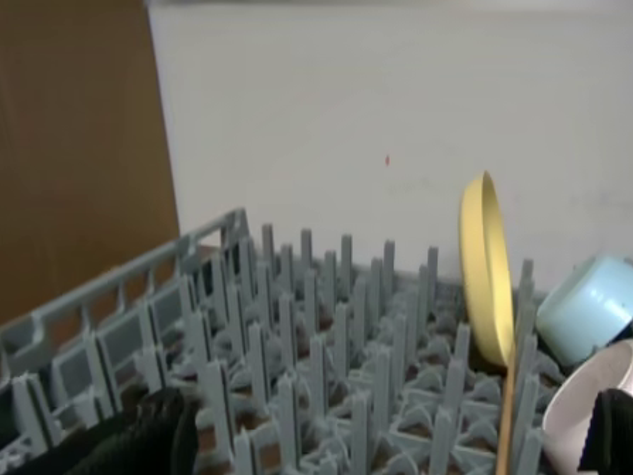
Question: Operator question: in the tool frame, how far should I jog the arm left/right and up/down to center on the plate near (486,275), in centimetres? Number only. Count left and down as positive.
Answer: [-7.7, 9.8]

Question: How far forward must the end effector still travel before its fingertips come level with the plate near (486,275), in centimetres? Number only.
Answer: 23.9

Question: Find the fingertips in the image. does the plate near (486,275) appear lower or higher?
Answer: higher

